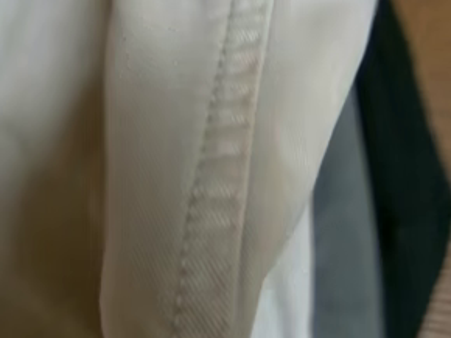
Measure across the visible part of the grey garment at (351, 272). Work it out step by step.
Real span ≈ 1.9 cm
Endpoints: (315, 273), (379, 272)
Apparent span = √((379 − 315)² + (273 − 272)²) = 64 px
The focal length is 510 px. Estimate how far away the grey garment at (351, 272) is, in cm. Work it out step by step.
Depth = focal length × real span / apparent span = 510 × 1.9 / 64 = 15.1 cm
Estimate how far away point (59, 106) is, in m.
0.20
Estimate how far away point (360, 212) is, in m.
0.15
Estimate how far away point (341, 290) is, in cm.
14.7
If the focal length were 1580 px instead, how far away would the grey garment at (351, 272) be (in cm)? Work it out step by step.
Depth = focal length × real span / apparent span = 1580 × 1.9 / 64 = 46.9 cm
